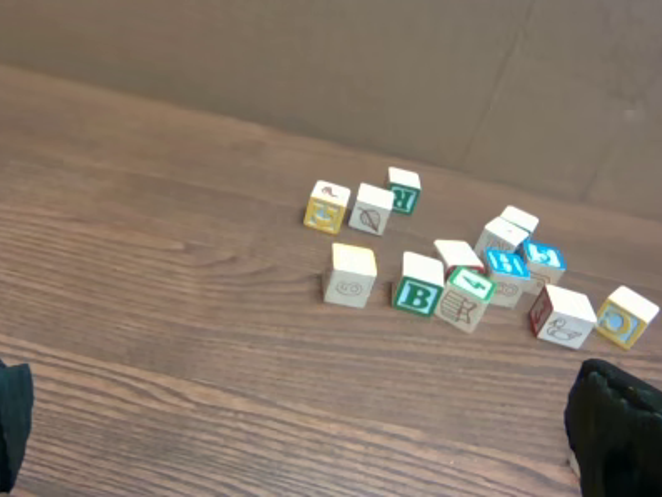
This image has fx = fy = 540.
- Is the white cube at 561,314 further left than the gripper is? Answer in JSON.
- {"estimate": false}
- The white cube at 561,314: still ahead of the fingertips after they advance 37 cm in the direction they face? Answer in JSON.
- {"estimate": false}
